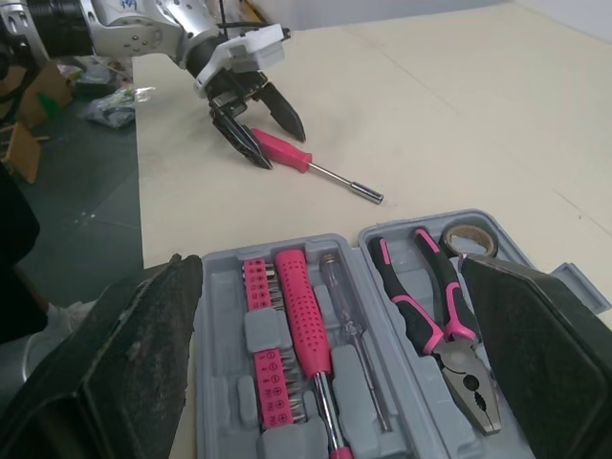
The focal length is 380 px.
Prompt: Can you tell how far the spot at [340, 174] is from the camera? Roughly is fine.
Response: 0.39 m.

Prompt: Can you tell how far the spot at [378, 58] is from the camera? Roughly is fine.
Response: 0.59 m.

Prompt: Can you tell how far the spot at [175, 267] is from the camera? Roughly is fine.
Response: 0.08 m.

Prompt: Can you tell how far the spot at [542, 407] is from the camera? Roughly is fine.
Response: 0.07 m.

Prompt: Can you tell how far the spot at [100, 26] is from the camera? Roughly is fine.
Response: 0.34 m.

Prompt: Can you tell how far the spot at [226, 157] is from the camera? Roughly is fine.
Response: 0.41 m.

